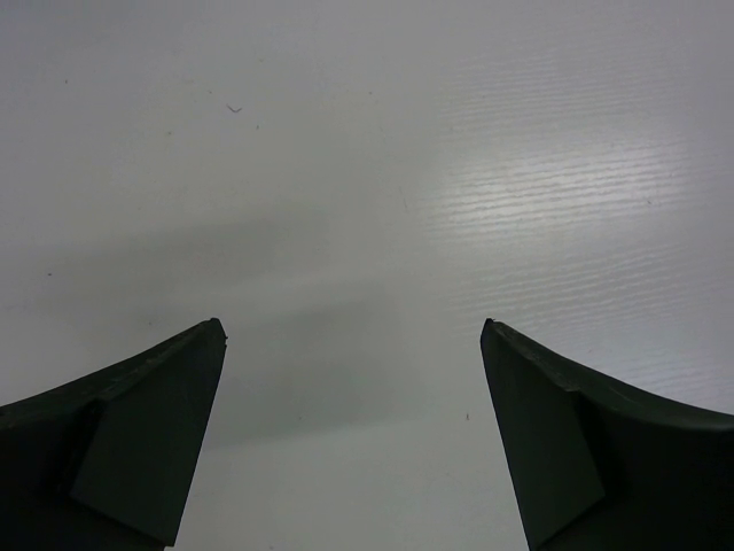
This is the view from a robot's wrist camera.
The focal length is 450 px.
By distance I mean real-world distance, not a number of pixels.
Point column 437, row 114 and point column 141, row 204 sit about 17.6 cm from each other.
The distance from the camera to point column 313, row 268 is 25.9 cm.
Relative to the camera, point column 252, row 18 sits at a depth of 24.6 cm.
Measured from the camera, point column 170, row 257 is 26.0 cm away.
